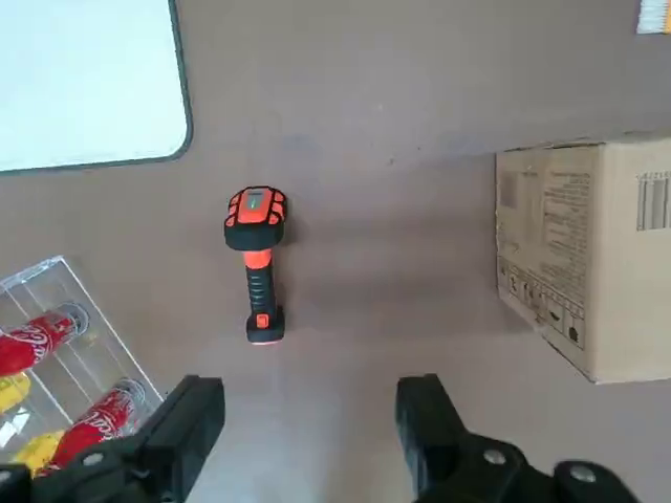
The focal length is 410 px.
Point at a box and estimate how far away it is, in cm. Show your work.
Position in the image: (583, 210)
Opposite edges: (583, 145), (583, 372)
Apparent size = 372 − 145 = 227 px
Physical size ≈ 19.5 cm
Distance from the camera = focal length × physical size / apparent size = 410 × 19.5 / 227 = 35.2 cm
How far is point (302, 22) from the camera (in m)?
0.49
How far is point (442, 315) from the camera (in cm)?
57.7
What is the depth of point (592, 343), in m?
0.34
